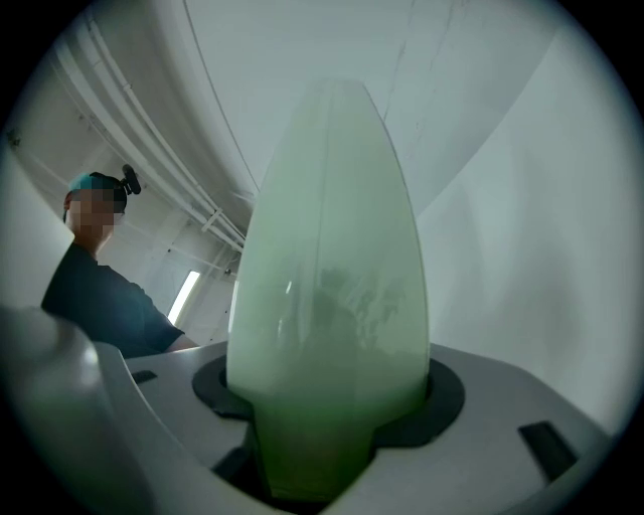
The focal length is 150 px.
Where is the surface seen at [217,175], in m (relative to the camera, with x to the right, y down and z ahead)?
(-1.402, -1.083, 1.623)

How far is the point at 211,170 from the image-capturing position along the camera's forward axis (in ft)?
5.144

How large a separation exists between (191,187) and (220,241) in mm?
1739

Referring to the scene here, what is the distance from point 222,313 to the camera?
12.060 feet

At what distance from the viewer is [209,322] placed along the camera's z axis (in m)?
3.290

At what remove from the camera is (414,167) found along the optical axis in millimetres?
578

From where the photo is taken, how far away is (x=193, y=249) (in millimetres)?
2366

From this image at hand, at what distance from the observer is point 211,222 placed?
1.701m

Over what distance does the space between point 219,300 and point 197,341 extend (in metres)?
1.306

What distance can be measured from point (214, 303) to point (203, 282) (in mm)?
825

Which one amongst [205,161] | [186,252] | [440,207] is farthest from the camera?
[186,252]

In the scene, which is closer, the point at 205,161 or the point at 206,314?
the point at 205,161

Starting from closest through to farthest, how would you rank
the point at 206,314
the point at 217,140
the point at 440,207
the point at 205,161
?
the point at 440,207 < the point at 217,140 < the point at 205,161 < the point at 206,314

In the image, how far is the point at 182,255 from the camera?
2136 millimetres

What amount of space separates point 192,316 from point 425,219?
169.35 inches

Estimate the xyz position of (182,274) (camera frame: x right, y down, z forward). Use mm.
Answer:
(-2651, 308, 2236)

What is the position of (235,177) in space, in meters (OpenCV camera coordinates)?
(-1.004, -0.912, 1.473)

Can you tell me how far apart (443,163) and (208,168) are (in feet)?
7.885

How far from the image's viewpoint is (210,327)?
3.356m

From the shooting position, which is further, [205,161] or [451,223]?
[205,161]

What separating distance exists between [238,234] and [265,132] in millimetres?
1931

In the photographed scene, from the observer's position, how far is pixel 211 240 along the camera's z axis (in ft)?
8.800
